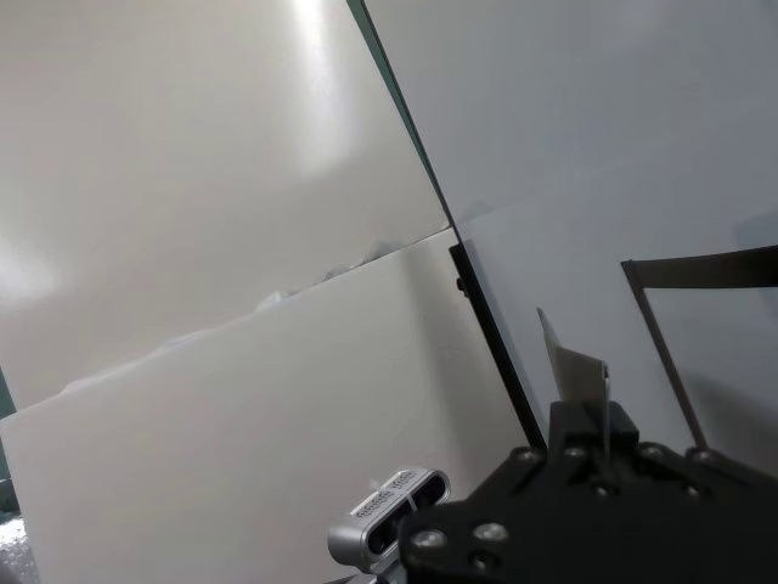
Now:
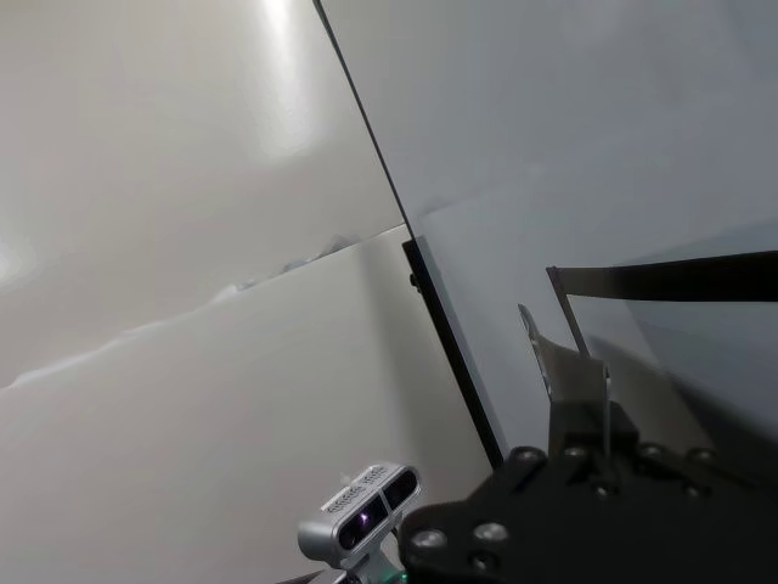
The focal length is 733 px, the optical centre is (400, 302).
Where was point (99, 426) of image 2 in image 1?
[146, 435]
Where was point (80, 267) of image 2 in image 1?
[126, 277]
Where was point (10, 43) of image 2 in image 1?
[54, 57]
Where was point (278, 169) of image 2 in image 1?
[320, 177]
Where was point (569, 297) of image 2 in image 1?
[647, 291]
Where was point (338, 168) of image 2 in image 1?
[379, 174]
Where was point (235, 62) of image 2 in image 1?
[275, 72]
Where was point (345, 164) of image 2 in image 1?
[386, 170]
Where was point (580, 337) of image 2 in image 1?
[658, 334]
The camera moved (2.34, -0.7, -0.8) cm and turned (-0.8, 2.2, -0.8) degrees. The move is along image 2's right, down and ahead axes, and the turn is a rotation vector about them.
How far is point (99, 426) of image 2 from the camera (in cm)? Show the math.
In image 1: (146, 435)
Lens distortion: small
Without the rotation = (146, 435) rotated by (0.8, -2.2, 0.8) degrees = (113, 422)
Parallax in x = 113 - 99 = 14 px
Pixels from centre = 113 - 400 = -287 px
Depth = (focal length * move right - pixels from centre * move ahead) / parallax = (733 * 2.34 - (-287) * (-0.8)) / 14 = (1715.22 - 229.6) / 14 = 1485.62 / 14 = 106.1 cm
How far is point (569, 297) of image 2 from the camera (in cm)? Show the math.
In image 1: (647, 291)
Lens distortion: small
Without the rotation = (647, 291) rotated by (0.8, -2.2, 0.8) degrees = (616, 284)
Parallax in x = 616 - 569 = 47 px
Pixels from centre = 616 - 400 = 216 px
Depth = (focal length * move right - pixels from centre * move ahead) / parallax = (733 * 2.34 - 216 * (-0.8)) / 47 = (1715.22 - (-172.8)) / 47 = 1888.02 / 47 = 40.2 cm
